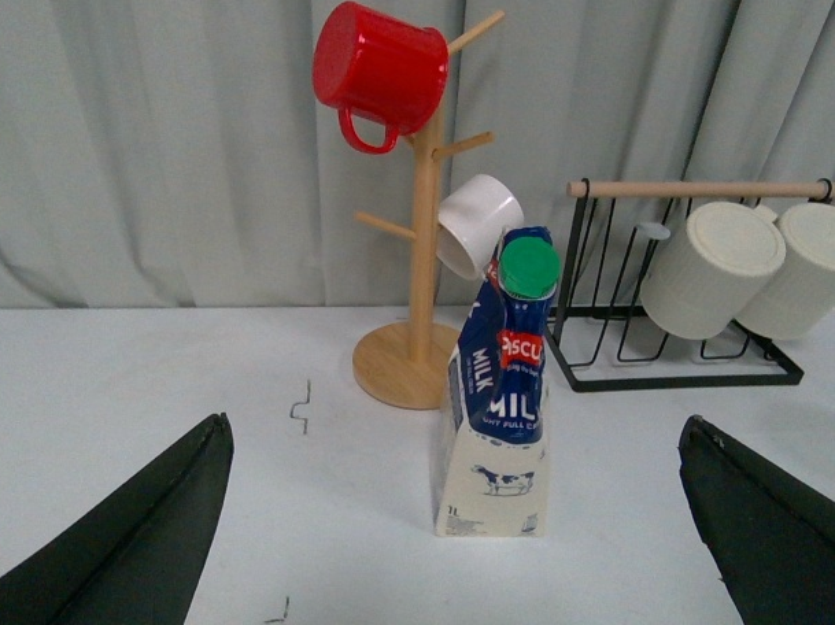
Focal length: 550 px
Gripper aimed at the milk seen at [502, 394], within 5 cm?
no
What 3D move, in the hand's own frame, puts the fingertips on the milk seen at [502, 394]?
right: 4.7 cm / down: 11.6 cm / forward: 14.9 cm
